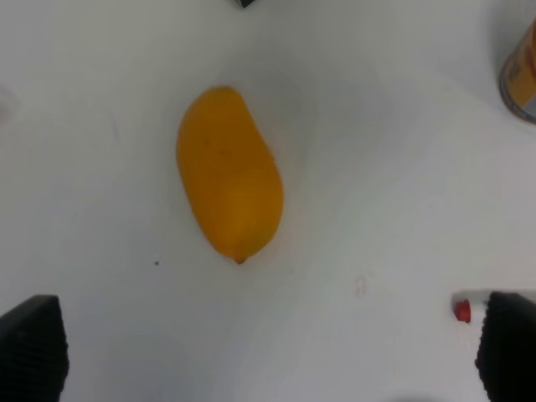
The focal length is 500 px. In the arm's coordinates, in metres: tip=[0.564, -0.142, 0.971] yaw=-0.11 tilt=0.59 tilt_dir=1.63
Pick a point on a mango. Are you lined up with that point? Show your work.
Mango: at (228, 169)
Going straight down, the gripper lands at: (313, 310)
Gap right in the picture ≈ -0.050 m
Gap up in the picture ≈ 0.089 m
Picture right, in the arm's axes = (cos(yaw), sin(yaw)) = (cos(-0.11), sin(-0.11)) = (0.994, -0.110)
Picture up, in the arm's axes = (-sin(yaw), cos(yaw)) = (0.110, 0.994)
Move = gap right · picture right + gap up · picture up = -0.050 · (0.994, -0.110) + 0.089 · (0.110, 0.994) = (-0.040, 0.094) m
Target = tip + move = (0.564, -0.142) + (-0.040, 0.094) = (0.524, -0.048) m
Distance to move = √((-0.040)² + 0.094²) = 0.102 m
Lined up (within 0.02 m)? 0.102 ≥ 0.02, so no
